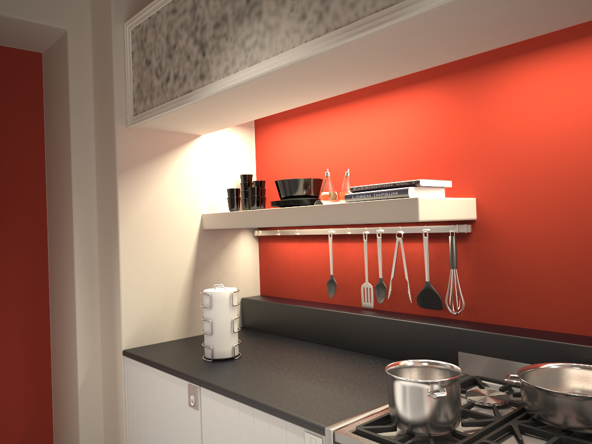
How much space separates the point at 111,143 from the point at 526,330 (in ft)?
6.46

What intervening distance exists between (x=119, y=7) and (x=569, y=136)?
6.74 feet

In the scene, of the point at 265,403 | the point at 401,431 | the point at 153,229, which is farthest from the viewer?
the point at 153,229

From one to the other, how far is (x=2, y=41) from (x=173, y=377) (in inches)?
78.6

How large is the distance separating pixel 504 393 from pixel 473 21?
112 cm

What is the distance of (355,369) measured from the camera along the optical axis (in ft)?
6.38

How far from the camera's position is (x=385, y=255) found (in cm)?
228

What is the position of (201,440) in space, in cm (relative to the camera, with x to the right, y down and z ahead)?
(-35, 83, 191)

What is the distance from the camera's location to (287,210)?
2.21 m

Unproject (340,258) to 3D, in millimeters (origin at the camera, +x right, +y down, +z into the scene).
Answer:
(217, 193, 2487)

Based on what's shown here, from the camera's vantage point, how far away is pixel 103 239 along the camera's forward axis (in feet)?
8.41

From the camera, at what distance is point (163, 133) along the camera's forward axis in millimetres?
2599

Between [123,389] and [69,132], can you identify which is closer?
[123,389]

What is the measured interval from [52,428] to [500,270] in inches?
99.1

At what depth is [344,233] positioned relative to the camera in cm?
241

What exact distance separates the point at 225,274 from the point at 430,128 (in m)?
1.36

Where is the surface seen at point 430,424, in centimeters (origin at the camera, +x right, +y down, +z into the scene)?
(34, 52, 129)

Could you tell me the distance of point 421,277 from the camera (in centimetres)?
214

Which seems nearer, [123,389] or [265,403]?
[265,403]

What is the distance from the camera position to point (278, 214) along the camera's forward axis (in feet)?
7.40

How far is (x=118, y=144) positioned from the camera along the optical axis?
2.44 metres

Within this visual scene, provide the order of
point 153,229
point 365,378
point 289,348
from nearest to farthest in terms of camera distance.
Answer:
1. point 365,378
2. point 289,348
3. point 153,229
